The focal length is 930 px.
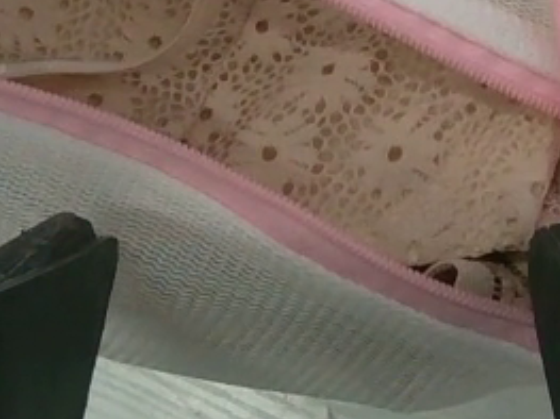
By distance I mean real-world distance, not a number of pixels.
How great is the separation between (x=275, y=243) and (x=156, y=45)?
0.150 ft

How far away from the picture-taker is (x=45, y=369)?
126mm

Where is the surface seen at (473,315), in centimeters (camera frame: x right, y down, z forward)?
(3.1, 1.7, 14.8)

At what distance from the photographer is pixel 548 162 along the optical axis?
0.495 ft

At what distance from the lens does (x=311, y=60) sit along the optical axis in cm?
16.3

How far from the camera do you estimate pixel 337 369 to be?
161 millimetres

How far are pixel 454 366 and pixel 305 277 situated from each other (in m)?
0.030

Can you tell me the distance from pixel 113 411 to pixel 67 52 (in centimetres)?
11.8

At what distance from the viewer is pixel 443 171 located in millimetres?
155

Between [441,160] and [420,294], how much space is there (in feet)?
0.078

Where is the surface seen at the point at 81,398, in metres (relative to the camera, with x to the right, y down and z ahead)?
(-0.030, 0.028, 0.145)

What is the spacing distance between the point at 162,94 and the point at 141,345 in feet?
0.146

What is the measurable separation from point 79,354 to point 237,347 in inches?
1.20

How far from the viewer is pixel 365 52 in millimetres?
160

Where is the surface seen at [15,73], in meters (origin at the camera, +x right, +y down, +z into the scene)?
(-0.047, -0.024, 0.166)

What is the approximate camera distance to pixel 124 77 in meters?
0.168

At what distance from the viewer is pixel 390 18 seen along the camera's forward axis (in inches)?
5.87

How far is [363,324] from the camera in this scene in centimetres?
15.3
